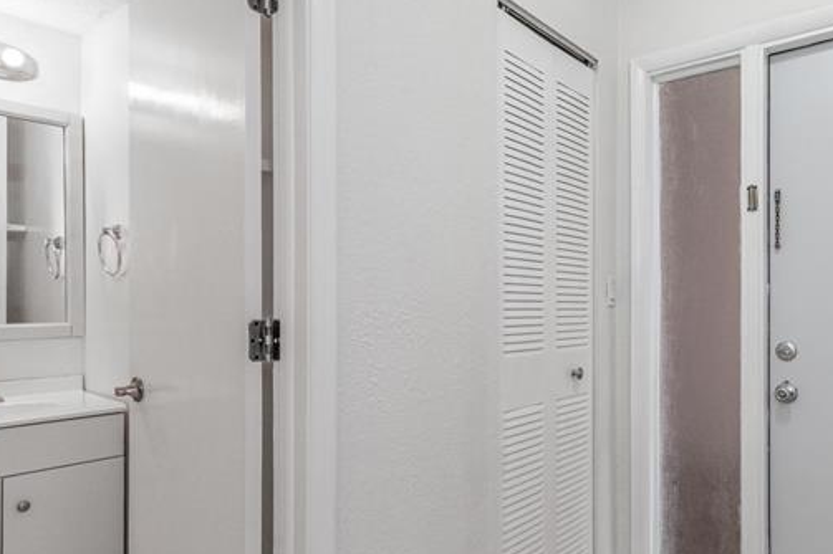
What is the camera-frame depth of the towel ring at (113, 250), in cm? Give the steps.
Opposite edges: (110, 225), (114, 277)
Real span parallel to the image plane ≈ 17.4 cm
Span in pixels = √((114 − 110)² + (277 − 225)²) = 52 px
Focal length ≈ 590 px
Depth = focal length × real span ÷ span in pixels = 590 × 17.4 ÷ 52 = 197.4 cm
